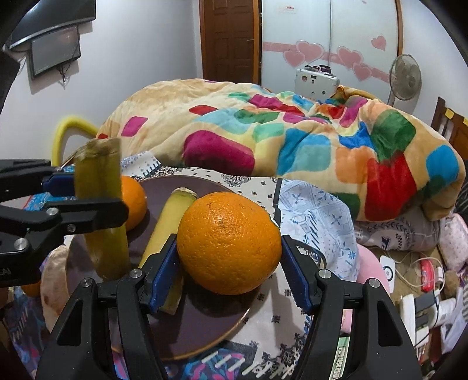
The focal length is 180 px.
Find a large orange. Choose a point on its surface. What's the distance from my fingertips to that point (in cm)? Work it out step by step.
Where the fingertips would meet: at (230, 243), depth: about 12.9 cm
Large orange: at (230, 243), depth: about 8.9 cm
Forward = object depth - fingertip depth = 8.9 - 12.9 = -4.0 cm
Right of the fingertips: about 0.0 cm
Down from the fingertips: about -1.2 cm
Total distance = sqrt(forward^2 + right^2 + down^2) = sqrt((-4.0)^2 + 0.0^2 + (-1.2)^2) = 4.2 cm
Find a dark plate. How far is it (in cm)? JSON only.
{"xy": [202, 330], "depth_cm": 9.5}
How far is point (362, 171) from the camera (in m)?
0.307
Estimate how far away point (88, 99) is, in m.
0.929
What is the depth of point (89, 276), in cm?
12.1
